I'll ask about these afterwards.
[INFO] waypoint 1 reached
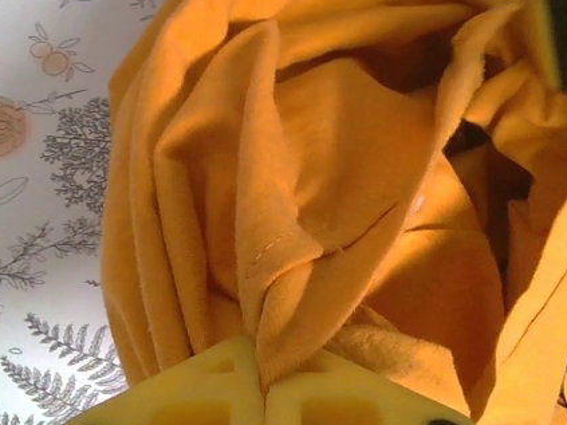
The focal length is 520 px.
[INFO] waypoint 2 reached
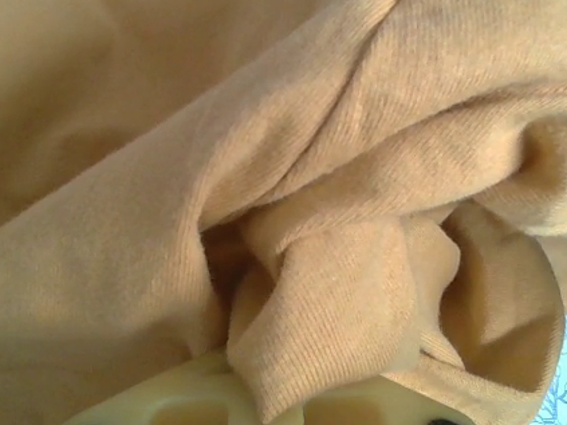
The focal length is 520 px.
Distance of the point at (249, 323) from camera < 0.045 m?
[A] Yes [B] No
B
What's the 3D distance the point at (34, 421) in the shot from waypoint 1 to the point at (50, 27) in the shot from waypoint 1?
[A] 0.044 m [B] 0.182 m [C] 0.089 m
B
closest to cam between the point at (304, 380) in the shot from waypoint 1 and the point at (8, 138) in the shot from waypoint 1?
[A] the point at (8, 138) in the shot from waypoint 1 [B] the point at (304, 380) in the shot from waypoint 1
B
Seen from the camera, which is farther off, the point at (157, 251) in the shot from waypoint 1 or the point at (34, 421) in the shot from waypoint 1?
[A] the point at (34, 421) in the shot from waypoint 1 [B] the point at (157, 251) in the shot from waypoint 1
A
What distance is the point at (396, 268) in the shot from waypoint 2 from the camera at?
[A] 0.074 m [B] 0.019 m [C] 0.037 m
A
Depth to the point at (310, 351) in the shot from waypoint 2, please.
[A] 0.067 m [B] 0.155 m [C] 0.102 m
A
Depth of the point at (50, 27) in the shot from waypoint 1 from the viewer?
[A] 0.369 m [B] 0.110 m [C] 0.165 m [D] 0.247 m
D
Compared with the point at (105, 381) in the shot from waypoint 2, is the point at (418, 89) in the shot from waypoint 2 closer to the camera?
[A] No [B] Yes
B
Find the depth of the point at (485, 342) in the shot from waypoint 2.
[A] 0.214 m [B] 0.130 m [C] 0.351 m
B
